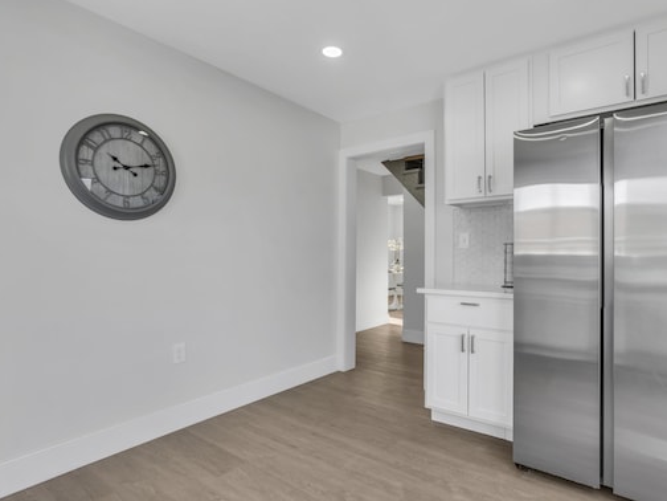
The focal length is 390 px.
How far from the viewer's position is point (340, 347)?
12.6 feet

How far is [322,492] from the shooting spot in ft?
6.20

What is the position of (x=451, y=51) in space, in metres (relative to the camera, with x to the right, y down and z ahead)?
(0.77, -1.29, 2.45)

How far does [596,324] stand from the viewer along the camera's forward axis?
1.74 meters

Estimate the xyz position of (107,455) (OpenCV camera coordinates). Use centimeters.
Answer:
(-126, 116, 229)

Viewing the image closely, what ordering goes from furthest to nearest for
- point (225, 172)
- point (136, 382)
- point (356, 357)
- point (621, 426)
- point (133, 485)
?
1. point (356, 357)
2. point (225, 172)
3. point (136, 382)
4. point (133, 485)
5. point (621, 426)

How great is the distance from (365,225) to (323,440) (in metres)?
4.01

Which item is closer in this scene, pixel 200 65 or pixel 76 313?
pixel 76 313

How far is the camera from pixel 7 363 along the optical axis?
1.99m

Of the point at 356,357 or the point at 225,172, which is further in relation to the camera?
the point at 356,357

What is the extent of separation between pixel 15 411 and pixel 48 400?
0.43ft

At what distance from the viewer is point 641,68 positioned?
2009mm

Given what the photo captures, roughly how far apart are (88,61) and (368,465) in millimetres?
2717

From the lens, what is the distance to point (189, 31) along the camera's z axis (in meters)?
2.42

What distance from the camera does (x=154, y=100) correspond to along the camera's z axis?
101 inches

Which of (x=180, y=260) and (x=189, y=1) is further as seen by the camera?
(x=180, y=260)

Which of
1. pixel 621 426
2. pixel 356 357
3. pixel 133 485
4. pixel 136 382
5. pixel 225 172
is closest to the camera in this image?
pixel 621 426

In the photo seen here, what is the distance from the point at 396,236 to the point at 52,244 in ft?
27.4

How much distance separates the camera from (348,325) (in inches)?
152

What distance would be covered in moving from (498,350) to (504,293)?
35 centimetres

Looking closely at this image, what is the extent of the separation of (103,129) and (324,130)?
77.4 inches

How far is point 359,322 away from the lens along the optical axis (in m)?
5.85

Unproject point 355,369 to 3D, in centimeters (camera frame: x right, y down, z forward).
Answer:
(24, 121, 392)
